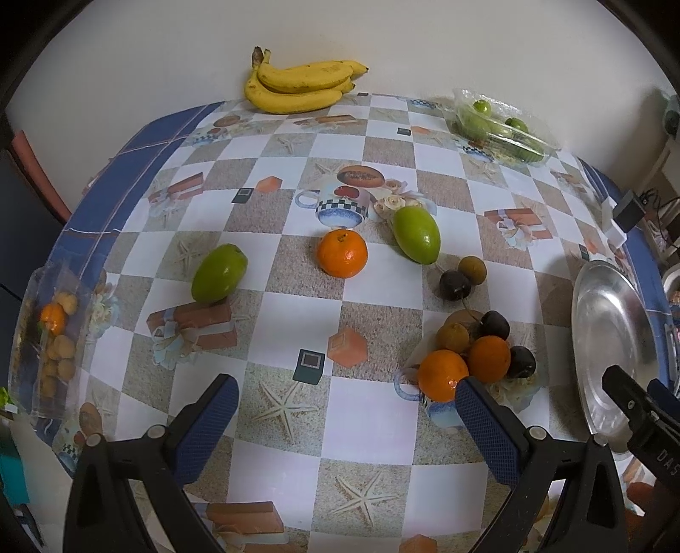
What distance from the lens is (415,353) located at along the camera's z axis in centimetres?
19.1

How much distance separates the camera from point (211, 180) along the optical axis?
10.75 inches

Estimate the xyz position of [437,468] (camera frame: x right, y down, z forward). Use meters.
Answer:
(0.068, 0.124, 0.153)

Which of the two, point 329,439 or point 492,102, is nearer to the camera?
point 329,439

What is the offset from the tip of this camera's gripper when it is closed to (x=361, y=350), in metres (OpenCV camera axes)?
(0.013, 0.003, 0.061)

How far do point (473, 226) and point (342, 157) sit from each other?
174 mm

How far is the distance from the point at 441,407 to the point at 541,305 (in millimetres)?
149

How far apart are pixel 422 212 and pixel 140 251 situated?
30.7cm

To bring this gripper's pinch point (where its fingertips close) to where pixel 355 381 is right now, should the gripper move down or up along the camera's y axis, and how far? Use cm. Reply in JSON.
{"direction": "down", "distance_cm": 2.4}

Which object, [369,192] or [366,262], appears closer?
[366,262]

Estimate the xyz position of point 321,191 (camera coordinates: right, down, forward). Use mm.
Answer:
(-24, -114, 258)

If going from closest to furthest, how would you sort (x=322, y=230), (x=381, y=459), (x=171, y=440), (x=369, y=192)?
(x=171, y=440)
(x=381, y=459)
(x=322, y=230)
(x=369, y=192)

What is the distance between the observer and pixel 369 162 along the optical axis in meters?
0.280

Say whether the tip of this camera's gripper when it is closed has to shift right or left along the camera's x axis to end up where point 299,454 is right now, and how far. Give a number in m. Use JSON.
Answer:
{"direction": "left", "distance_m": 0.031}

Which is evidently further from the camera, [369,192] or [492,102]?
[492,102]

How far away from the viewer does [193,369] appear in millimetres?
182

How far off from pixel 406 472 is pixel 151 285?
0.939 feet

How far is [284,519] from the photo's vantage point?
0.443ft

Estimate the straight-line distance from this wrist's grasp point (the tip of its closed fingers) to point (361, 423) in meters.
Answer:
0.066

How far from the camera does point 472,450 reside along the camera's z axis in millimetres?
157

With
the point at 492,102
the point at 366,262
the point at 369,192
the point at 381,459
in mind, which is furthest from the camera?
the point at 492,102

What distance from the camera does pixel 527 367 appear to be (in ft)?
0.539

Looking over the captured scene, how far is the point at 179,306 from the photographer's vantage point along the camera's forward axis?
0.672 feet

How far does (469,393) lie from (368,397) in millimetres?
96

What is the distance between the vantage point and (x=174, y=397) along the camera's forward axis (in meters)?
0.171

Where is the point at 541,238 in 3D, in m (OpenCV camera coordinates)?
(0.235, -0.073, 0.241)

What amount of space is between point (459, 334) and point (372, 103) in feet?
1.365
